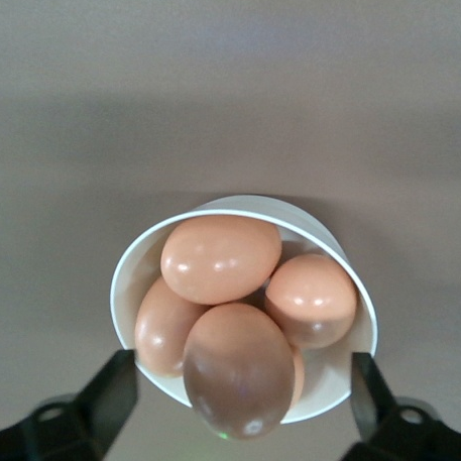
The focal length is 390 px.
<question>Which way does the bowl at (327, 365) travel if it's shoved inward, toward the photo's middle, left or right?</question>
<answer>left</answer>
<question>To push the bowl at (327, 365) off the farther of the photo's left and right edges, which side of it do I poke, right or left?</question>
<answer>right</answer>
